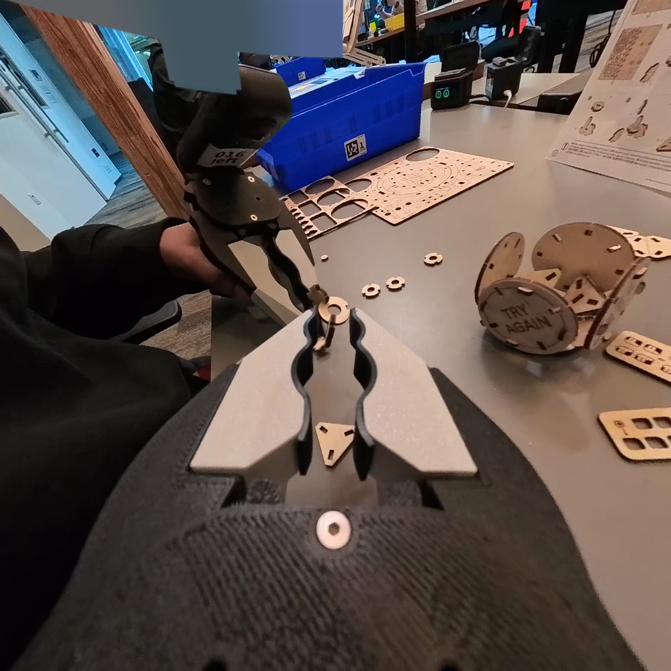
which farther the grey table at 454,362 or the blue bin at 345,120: the blue bin
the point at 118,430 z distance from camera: 0.17 meters
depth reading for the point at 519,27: 2.14 meters
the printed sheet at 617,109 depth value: 0.29 meters
